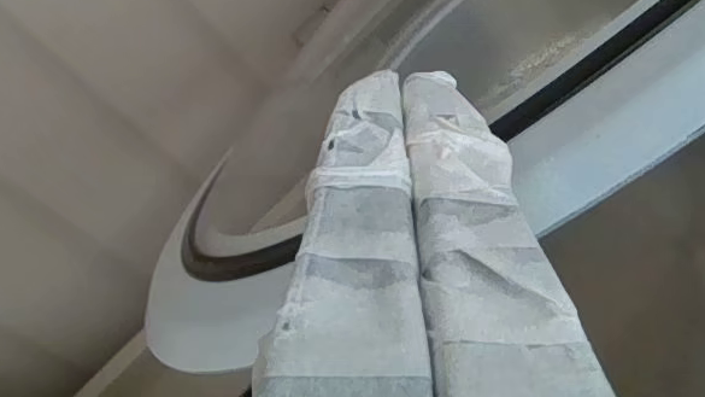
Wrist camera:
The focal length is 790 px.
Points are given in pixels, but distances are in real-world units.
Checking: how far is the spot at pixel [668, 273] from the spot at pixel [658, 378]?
~50mm

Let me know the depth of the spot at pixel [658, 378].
~352mm

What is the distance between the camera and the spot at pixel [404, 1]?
~427mm

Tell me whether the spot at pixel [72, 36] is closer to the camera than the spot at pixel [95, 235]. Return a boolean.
true

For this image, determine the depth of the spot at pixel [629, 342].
~367mm

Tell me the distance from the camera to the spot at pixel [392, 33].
~421mm

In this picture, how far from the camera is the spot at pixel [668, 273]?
~372mm

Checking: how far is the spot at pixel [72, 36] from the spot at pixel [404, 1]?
~183mm

